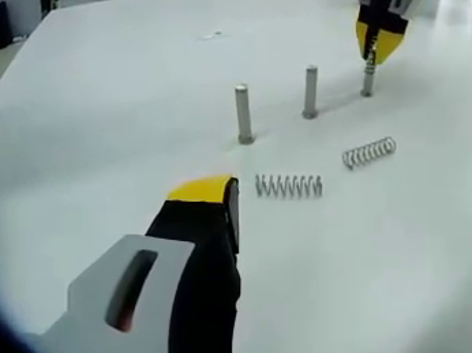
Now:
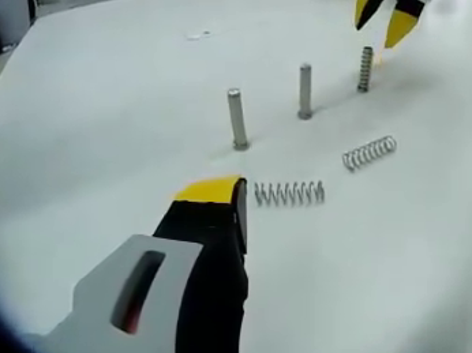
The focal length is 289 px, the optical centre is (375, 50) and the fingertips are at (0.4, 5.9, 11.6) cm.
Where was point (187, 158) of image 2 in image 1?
[194, 151]
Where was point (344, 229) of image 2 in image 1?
[340, 223]
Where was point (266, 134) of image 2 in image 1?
[271, 130]
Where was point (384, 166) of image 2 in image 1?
[383, 166]
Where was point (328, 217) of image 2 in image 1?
[328, 213]
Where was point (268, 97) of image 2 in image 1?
[274, 94]
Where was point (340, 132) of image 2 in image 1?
[342, 132]
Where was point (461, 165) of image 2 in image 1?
[460, 169]
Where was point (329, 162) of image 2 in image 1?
[329, 160]
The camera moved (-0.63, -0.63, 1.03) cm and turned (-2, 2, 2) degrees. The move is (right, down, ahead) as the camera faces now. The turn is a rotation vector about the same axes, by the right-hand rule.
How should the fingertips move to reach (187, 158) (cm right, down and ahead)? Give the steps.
In image 1: (194, 151)
Lens distortion: too large to triangulate
Depth: about 20.2 cm
Right of the camera: about -16.6 cm
Down from the camera: about 9.6 cm
Offset = (right, down, depth) - fingertips = (-16.6, 9.6, 20.2) - (0.4, 5.9, 11.6) = (-17.0, 3.7, 8.6) cm
Between the fingers? no
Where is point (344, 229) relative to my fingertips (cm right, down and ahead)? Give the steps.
In image 1: (340, 223)
Lens distortion: too large to triangulate
Depth: about 17.2 cm
Right of the camera: about -2.2 cm
Down from the camera: about 12.4 cm
Offset = (right, down, depth) - fingertips = (-2.2, 12.4, 17.2) - (0.4, 5.9, 11.6) = (-2.6, 6.5, 5.6) cm
Between the fingers? no
